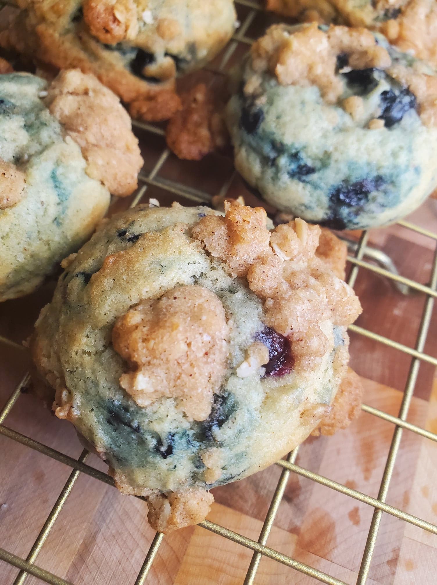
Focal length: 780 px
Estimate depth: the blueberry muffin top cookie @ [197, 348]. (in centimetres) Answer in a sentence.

The range from the camera to the blueberry muffin top cookie @ [197, 348] is 16.5 cm.

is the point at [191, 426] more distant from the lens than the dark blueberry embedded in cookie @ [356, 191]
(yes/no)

no

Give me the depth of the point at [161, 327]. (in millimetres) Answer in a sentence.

The distance between the lens and the point at [161, 327] is 163 mm.

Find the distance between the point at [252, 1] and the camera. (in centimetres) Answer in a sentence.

In this image, the depth of the point at [252, 1] is roughly 27.6 cm.

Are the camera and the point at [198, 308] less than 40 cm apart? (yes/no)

yes

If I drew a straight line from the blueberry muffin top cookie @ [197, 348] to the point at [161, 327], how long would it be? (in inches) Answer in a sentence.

Measured point to point, the blueberry muffin top cookie @ [197, 348] and the point at [161, 327] are 0.4 in apart.

